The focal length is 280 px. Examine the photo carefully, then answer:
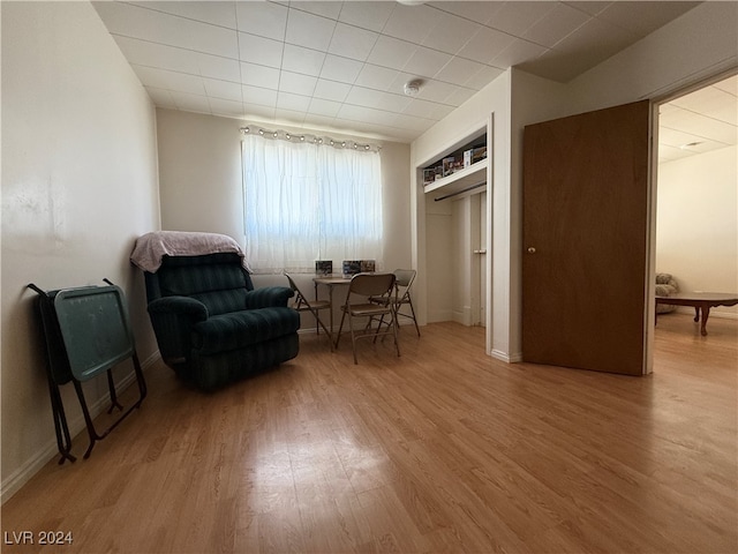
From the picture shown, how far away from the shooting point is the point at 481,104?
106 inches

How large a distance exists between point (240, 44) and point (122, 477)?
2648 mm

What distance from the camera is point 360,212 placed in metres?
3.62

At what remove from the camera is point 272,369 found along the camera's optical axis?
2422 mm

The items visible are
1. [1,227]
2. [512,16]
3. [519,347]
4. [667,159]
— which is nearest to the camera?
[1,227]

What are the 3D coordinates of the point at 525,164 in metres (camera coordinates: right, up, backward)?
(1.32, 0.95, -2.40)

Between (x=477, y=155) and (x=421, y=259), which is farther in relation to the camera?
(x=421, y=259)

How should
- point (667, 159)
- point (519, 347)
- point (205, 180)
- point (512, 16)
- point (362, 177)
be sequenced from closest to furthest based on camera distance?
1. point (512, 16)
2. point (519, 347)
3. point (205, 180)
4. point (362, 177)
5. point (667, 159)

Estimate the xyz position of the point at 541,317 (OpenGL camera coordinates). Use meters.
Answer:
(1.47, -0.35, -2.42)

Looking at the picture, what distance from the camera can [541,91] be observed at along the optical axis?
97.7 inches

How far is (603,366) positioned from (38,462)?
3.41 meters

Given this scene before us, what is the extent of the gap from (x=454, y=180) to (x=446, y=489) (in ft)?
9.76

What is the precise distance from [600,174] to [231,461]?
3014 mm

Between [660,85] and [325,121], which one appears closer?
[660,85]

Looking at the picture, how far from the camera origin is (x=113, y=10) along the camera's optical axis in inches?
69.2

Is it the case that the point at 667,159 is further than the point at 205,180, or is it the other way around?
the point at 667,159

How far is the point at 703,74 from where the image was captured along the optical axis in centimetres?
176

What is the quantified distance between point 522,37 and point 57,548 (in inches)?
137

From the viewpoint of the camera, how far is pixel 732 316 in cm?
394

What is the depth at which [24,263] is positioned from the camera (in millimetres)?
1202

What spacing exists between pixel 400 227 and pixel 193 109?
2668 mm

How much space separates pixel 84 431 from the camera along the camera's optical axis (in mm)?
1531

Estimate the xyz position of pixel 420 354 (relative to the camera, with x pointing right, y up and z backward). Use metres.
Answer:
(0.50, -0.75, -2.75)
